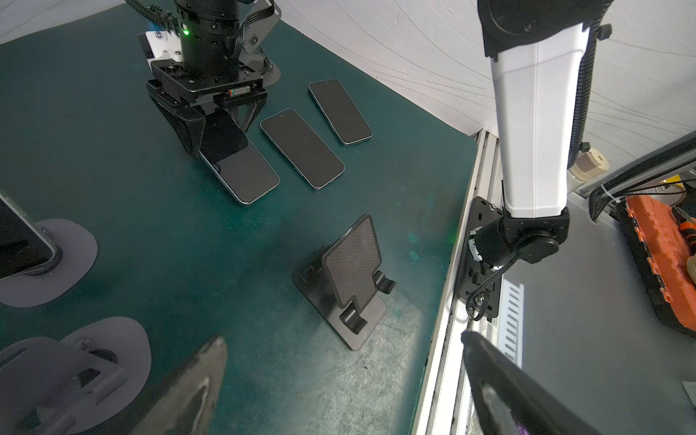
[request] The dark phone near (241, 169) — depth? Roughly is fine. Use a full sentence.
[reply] Measured from the camera, the dark phone near (241, 169) is 35 cm away.
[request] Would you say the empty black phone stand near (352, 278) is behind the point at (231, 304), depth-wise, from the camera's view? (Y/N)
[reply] N
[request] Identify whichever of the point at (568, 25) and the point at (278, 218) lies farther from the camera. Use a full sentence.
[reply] Of the point at (568, 25) and the point at (278, 218), the camera is farther from the point at (278, 218).
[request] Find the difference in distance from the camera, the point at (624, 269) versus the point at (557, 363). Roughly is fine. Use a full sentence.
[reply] With the point at (557, 363) set to zero depth, the point at (624, 269) sits at 13 cm.
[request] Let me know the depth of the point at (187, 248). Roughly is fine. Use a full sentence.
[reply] The z-distance from the camera to the point at (187, 248) is 29 cm.
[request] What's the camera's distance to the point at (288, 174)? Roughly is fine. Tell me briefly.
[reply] The point at (288, 174) sits 38 cm from the camera.
